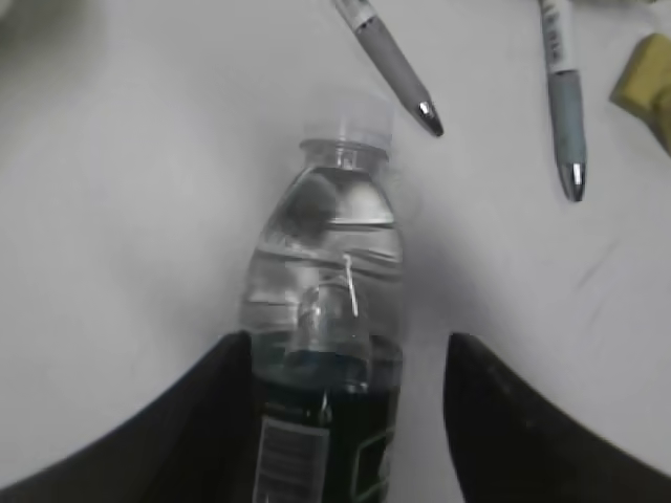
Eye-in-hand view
how far forward must the claw go to be level with the bottle seen at <322, 313>
A rough figure will do.
roughly 42 millimetres
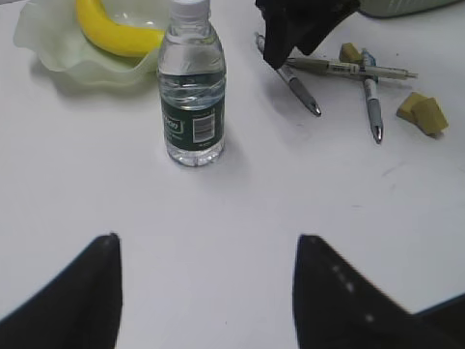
how far forward must the claw go to be level with the bottle seen at <190, 62>
A rough figure will do.
roughly 267 millimetres
